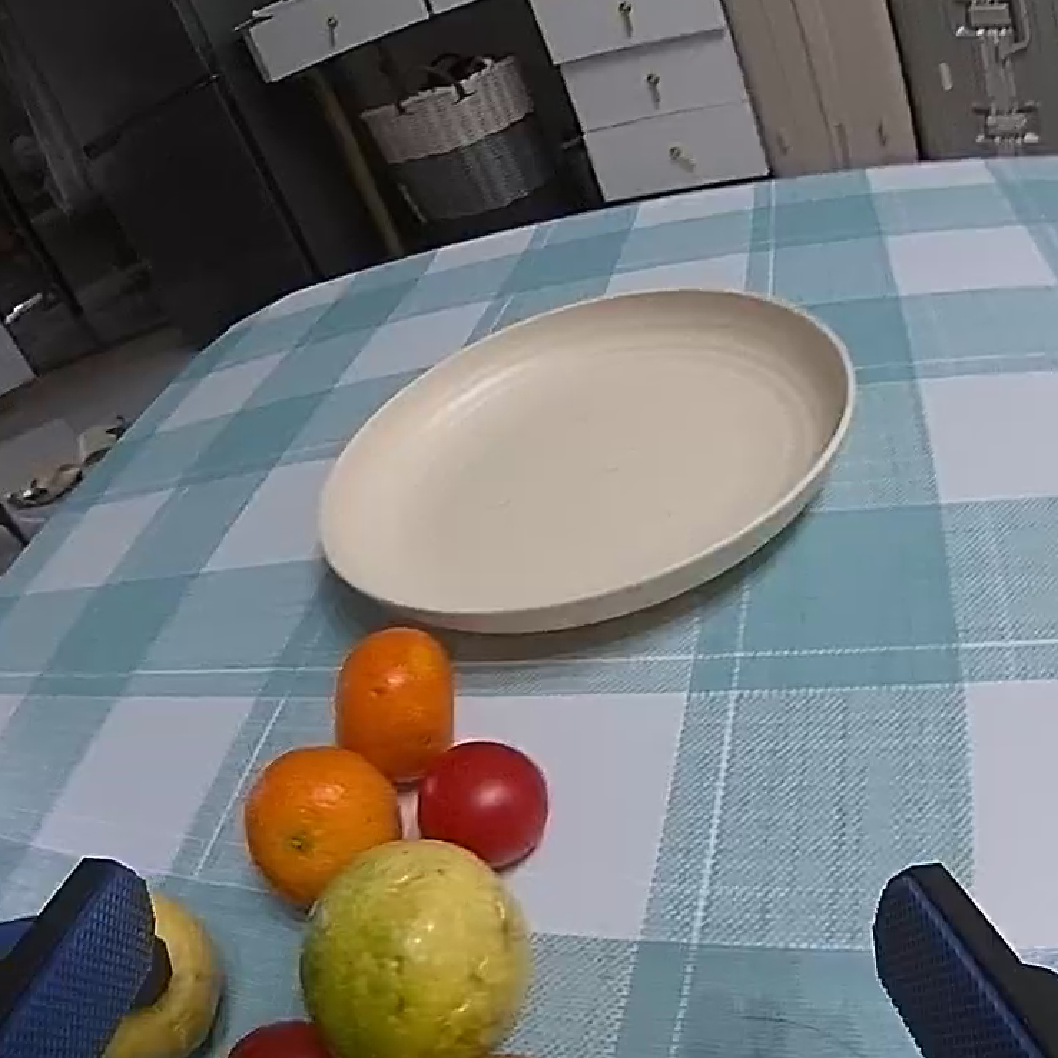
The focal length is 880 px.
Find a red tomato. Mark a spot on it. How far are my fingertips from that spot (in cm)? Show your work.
Where the fingertips would meet: at (521, 874), depth ≈ 12.9 cm
Red tomato: at (484, 801), depth ≈ 22.7 cm
Ahead = object depth − fingertip depth = 22.7 − 12.9 = 9.8 cm
Right of the fingertips ≈ -0.9 cm
Down from the fingertips ≈ 0.7 cm
Distance = √(ahead² + right² + down²) = √(9.8² + (-0.9)² + 0.7²) = 9.9 cm
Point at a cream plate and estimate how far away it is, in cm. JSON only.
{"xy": [596, 458], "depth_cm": 36.4}
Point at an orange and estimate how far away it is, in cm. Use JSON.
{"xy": [317, 806], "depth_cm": 23.0}
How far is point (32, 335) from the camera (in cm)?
291.0
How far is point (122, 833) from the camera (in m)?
0.300
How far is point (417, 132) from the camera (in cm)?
185.9
